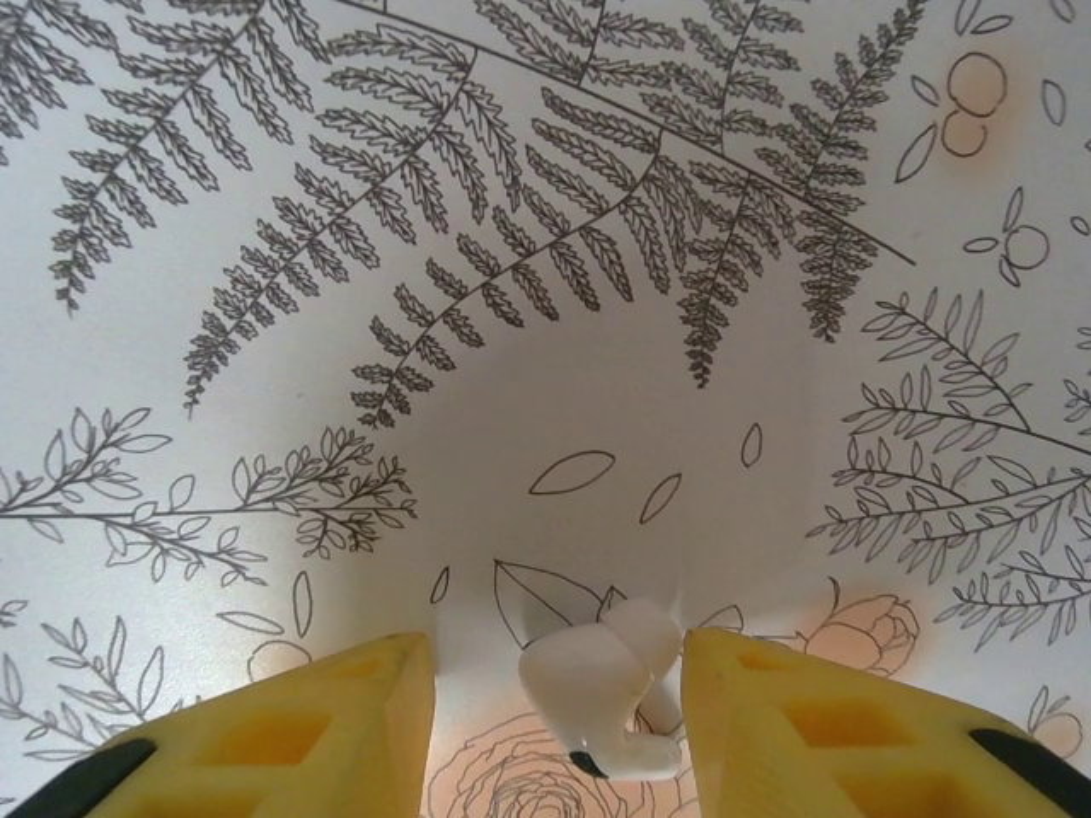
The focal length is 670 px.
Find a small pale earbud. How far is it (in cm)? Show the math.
Position in the image: (585, 673)
Endpoints: (600, 621), (600, 776)
Apparent span = 776 - 621 = 155 px
Real span ≈ 2.2 cm
Depth = focal length · real span / apparent span = 670 · 2.2 / 155 = 9.5 cm
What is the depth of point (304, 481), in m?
0.089
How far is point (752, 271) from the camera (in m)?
0.091
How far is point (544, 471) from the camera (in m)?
0.093
